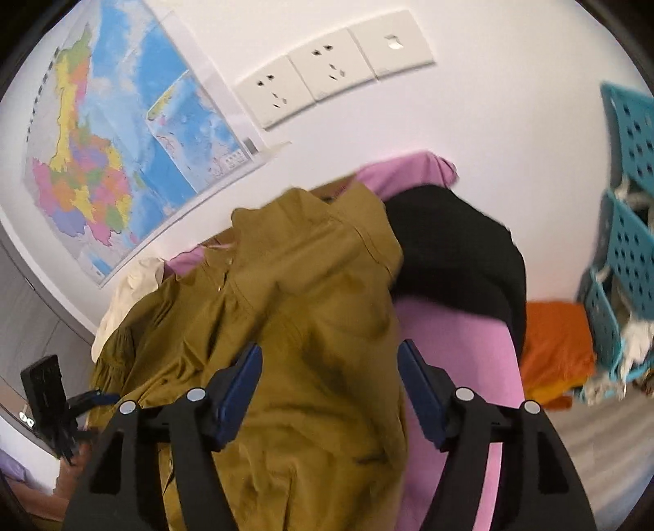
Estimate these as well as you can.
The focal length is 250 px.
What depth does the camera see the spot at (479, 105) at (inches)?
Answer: Approx. 9.6 in
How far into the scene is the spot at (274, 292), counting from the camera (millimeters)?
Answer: Approx. 224 mm
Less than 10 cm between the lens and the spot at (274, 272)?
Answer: No
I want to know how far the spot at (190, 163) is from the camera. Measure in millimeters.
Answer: Approx. 364 mm
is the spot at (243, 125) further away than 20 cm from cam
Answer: Yes
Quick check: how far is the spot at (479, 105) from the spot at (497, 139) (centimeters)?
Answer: Approx. 6.0 cm
